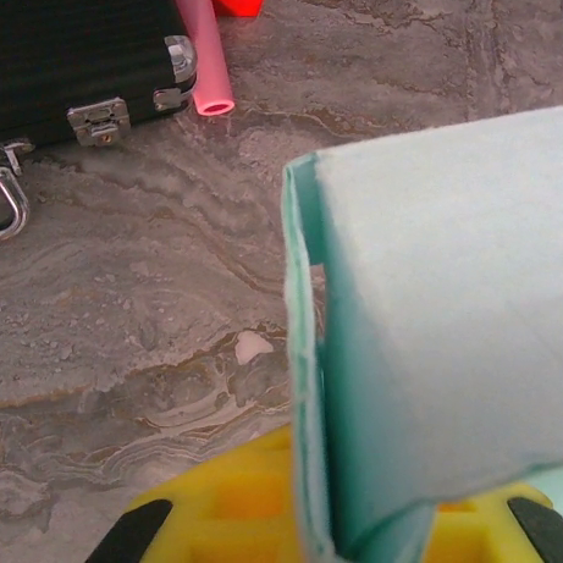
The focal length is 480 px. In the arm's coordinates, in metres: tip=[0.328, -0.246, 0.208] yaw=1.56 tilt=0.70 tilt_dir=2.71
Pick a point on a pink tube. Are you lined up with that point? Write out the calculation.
Pink tube: pixel (215, 99)
Spot straight below the gripper: (229, 389)
Offset right in the picture ≈ -0.018 m
Offset up in the picture ≈ 0.162 m
Picture right, in the arm's axes = (cos(yaw), sin(yaw)) = (cos(1.56), sin(1.56)) = (0.011, 1.000)
Picture up, in the arm's axes = (-sin(yaw), cos(yaw)) = (-1.000, 0.011)
Move = offset right × picture right + offset up × picture up = -0.018 × (0.011, 1.000) + 0.162 × (-1.000, 0.011) = (-0.162, -0.016) m
Goal = tip + move = (0.328, -0.246) + (-0.162, -0.016) = (0.166, -0.262) m
Length of the move = √((-0.162)² + (-0.016)²) = 0.163 m
Lined up (within 0.02 m)? 0.163 ≥ 0.02, so no
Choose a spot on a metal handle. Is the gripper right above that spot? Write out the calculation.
Metal handle: pixel (3, 175)
Spot straight below the gripper: (229, 389)
Offset right in the picture ≈ -0.114 m
Offset up in the picture ≈ 0.103 m
Picture right, in the arm's axes = (cos(yaw), sin(yaw)) = (cos(1.56), sin(1.56)) = (0.011, 1.000)
Picture up, in the arm's axes = (-sin(yaw), cos(yaw)) = (-1.000, 0.011)
Move = offset right × picture right + offset up × picture up = -0.114 × (0.011, 1.000) + 0.103 × (-1.000, 0.011) = (-0.104, -0.113) m
Goal = tip + move = (0.328, -0.246) + (-0.104, -0.113) = (0.224, -0.359) m
Length of the move = √((-0.104)² + (-0.113)²) = 0.154 m
Lined up (within 0.02 m)? 0.154 ≥ 0.02, so no
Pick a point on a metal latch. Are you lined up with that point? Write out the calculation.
Metal latch: pixel (100, 123)
Spot straight below the gripper: (229, 389)
Offset right in the picture ≈ -0.072 m
Offset up in the picture ≈ 0.130 m
Picture right, in the arm's axes = (cos(yaw), sin(yaw)) = (cos(1.56), sin(1.56)) = (0.011, 1.000)
Picture up, in the arm's axes = (-sin(yaw), cos(yaw)) = (-1.000, 0.011)
Move = offset right × picture right + offset up × picture up = -0.072 × (0.011, 1.000) + 0.130 × (-1.000, 0.011) = (-0.131, -0.071) m
Goal = tip + move = (0.328, -0.246) + (-0.131, -0.071) = (0.197, -0.317) m
Length of the move = √((-0.131)² + (-0.071)²) = 0.149 m
Lined up (within 0.02 m)? 0.149 ≥ 0.02, so no
